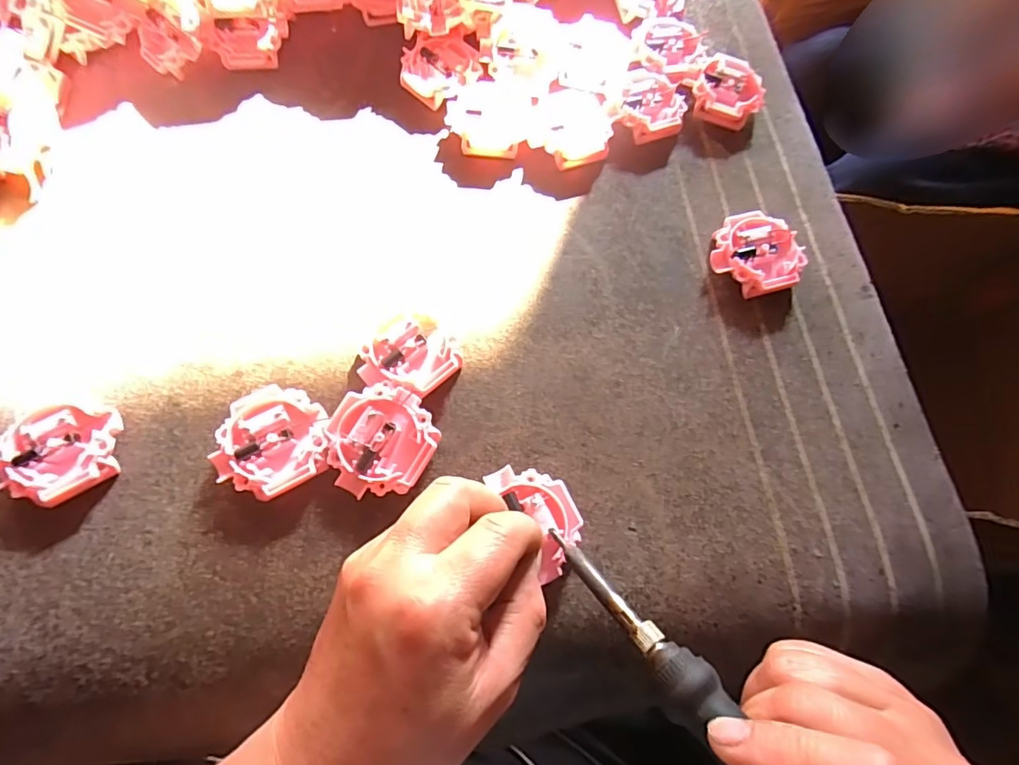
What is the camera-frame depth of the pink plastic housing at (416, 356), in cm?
27.5
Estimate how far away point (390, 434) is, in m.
0.247
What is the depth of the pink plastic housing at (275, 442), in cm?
25.7
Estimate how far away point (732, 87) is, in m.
0.344
